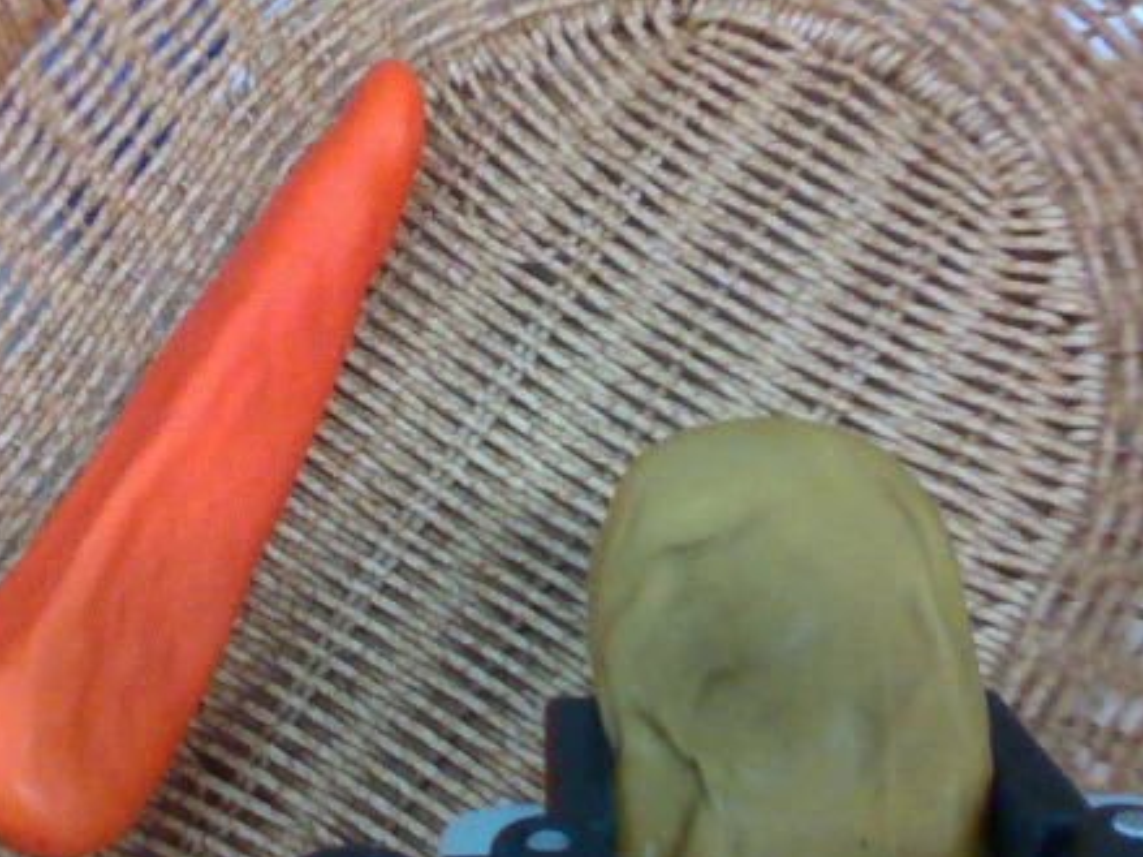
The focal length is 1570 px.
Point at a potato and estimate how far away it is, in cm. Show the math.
Location: (790, 691)
Edge pixels: (613, 742), (984, 704)
Span in pixels = sqrt((984 - 613)^2 + (742 - 704)^2) = 373 px
Physical span: about 4.0 cm
Distance from the camera = focal length * physical span / span in pixels = 1570 * 4.0 / 373 = 16.8 cm
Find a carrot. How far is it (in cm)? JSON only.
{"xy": [55, 717], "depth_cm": 26.5}
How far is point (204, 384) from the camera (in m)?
0.288
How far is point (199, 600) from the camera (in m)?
0.284
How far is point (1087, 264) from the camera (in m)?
0.313
